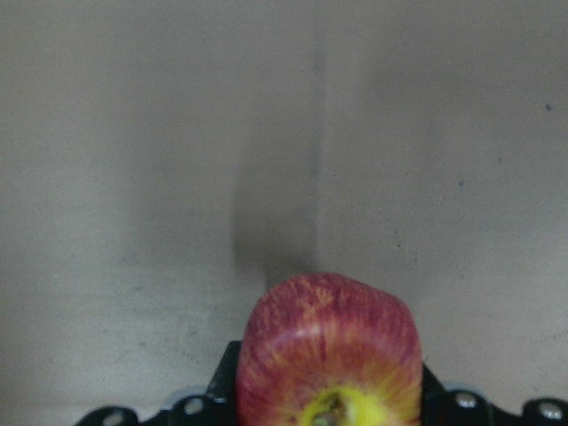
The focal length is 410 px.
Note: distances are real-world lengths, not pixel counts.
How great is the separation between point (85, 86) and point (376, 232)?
13.6cm

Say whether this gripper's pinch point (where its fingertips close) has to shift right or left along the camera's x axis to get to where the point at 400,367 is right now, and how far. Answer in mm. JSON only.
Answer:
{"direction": "right", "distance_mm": 20}

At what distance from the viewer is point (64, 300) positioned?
0.579 feet

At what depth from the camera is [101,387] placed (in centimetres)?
18.1

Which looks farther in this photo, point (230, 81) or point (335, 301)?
point (230, 81)

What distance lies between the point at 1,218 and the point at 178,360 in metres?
0.096

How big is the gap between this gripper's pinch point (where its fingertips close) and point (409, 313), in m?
0.045

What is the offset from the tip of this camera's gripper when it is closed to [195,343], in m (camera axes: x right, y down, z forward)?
(-0.052, -0.001, 0.021)

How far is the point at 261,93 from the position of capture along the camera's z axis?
0.562 ft

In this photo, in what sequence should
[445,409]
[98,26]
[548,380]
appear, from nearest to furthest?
[445,409]
[98,26]
[548,380]

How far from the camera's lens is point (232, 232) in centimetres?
17.7

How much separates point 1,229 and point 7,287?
0.025 metres

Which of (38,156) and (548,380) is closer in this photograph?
(38,156)

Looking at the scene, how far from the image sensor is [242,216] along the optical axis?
176 millimetres

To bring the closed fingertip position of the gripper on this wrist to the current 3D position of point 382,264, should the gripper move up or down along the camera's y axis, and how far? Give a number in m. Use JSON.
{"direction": "up", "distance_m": 0.036}

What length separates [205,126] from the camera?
6.75 inches

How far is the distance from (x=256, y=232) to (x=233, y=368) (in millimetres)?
62

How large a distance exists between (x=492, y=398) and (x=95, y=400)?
181mm

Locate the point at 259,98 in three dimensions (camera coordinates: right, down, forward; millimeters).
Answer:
(-11, -48, 171)

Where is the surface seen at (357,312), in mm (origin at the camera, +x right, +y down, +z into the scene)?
(21, 28, 119)

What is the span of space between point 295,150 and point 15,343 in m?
0.147

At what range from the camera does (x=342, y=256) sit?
18.0cm

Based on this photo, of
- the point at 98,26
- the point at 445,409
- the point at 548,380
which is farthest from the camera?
the point at 548,380

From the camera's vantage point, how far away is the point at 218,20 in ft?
0.549

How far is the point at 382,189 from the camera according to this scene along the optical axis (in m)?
0.178

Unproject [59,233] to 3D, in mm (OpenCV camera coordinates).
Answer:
(-95, 8, 173)
